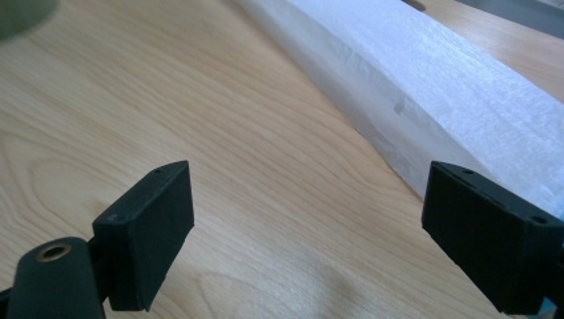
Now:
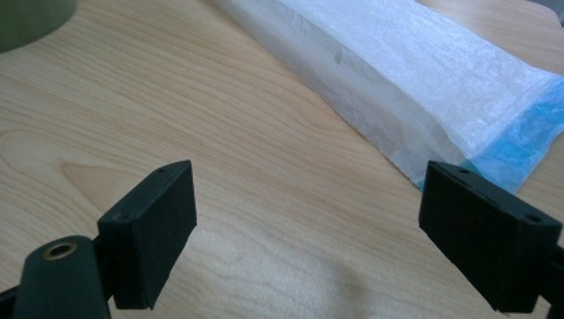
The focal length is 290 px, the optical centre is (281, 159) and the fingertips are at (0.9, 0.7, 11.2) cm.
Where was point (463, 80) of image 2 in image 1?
[522, 136]
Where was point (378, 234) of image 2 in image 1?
out of view
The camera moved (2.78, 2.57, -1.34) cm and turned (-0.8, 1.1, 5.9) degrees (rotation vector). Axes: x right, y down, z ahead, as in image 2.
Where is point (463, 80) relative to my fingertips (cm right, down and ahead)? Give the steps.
In image 1: (522, 136)
Lens distortion: small
Corrected for the turn = (522, 136) rotated by (0.8, -1.1, -5.9) degrees = (509, 108)
Disparity in x = 509 - 463 = 46 px
Pixels from centre = 509 - 281 = 228 px
Depth = (focal length * move right - pixels from centre * move ahead) / disparity = (290 * 2.78 - 228 * (-1.34)) / 46 = (806.2 - (-305.52)) / 46 = 1111.72 / 46 = 24.2 cm
Right of the camera ~ 15.4 cm
Down from the camera ~ -6.6 cm
From the fingertips = (right, down, depth) - fingertips = (15.4, -6.6, 24.2) - (0.9, 0.7, 11.2) = (14.5, -7.3, 13.0) cm
Between the fingers? no
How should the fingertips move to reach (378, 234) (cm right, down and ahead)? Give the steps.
In image 1: out of view, so can't triangulate
Depth by eye ~ 14.0 cm
Right of the camera = (x - centre x) * depth / focal length = (378 - 281) * 14.0 / 290 = 4.7 cm
Down from the camera = (y - centre y) * depth / focal length = (234 - 159) * 14.0 / 290 = 3.6 cm
From the fingertips = (right, down, depth) - fingertips = (4.7, 3.6, 14.0) - (0.9, 0.7, 11.2) = (3.8, 2.9, 2.8) cm
Between the fingers? no
